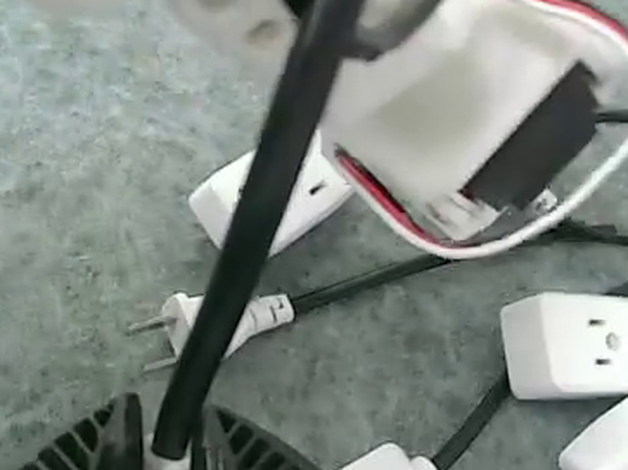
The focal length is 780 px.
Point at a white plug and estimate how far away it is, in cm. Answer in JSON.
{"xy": [571, 344], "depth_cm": 22.6}
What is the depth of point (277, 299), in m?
0.241
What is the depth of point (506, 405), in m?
0.241
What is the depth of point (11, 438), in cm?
21.7
